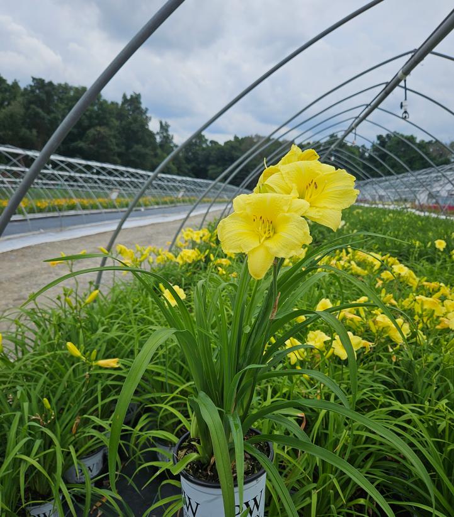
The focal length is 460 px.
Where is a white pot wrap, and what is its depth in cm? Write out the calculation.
Position in the image: (214, 499)
Endpoints: (182, 500), (264, 497)
Size in pixels = √((264 - 182)² + (500 - 497)²) = 82 px
Physical size ≈ 20.7 cm
Depth = focal length · physical size / size in pixels = 460 · 20.7 / 82 = 116.1 cm
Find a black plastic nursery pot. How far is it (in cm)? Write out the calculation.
Position in the image: (89, 465)
Endpoints: (67, 481), (106, 452)
Size in pixels = √((106 - 67)² + (481 - 452)²) = 49 px
Physical size ≈ 18.2 cm
Depth = focal length · physical size / size in pixels = 460 · 18.2 / 49 = 170.9 cm
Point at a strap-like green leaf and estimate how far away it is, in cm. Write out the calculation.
Position in the image: (130, 392)
Endpoints: (112, 488), (161, 329)
Size in pixels = √((161 - 112)² + (488 - 329)²) = 166 px
Physical size ≈ 34.3 cm
Depth = focal length · physical size / size in pixels = 460 · 34.3 / 166 = 95.0 cm
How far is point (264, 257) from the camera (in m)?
0.966
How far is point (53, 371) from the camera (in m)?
1.839
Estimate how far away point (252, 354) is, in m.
1.210
